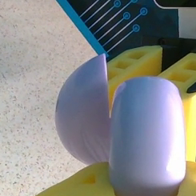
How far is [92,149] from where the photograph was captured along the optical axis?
4.53 inches

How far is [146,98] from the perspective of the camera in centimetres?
7.9

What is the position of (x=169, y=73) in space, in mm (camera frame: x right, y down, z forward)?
(31, -11, 134)

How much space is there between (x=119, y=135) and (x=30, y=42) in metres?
0.488

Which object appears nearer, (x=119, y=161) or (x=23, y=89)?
(x=119, y=161)

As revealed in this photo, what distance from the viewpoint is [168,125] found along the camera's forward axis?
0.077 metres

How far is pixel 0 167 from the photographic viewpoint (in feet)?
1.192

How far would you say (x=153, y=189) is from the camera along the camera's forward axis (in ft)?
0.243

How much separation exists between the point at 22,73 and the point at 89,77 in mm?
389

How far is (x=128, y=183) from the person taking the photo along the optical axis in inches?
2.95

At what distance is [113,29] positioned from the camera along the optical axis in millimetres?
743

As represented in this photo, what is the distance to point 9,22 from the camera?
52.9 centimetres

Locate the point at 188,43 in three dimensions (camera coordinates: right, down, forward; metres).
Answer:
(0.051, -0.031, 0.170)

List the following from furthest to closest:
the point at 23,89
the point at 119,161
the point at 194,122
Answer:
1. the point at 23,89
2. the point at 194,122
3. the point at 119,161

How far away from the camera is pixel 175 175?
0.075m

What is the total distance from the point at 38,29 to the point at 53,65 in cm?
8.4

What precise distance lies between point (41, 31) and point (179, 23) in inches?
17.22

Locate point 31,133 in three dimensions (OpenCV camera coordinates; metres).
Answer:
(-0.084, 0.044, 0.424)

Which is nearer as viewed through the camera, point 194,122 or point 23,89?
point 194,122

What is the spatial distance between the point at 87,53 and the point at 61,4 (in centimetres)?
17.2

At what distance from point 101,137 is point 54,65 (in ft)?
1.491

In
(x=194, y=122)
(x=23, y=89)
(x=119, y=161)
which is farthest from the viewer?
(x=23, y=89)
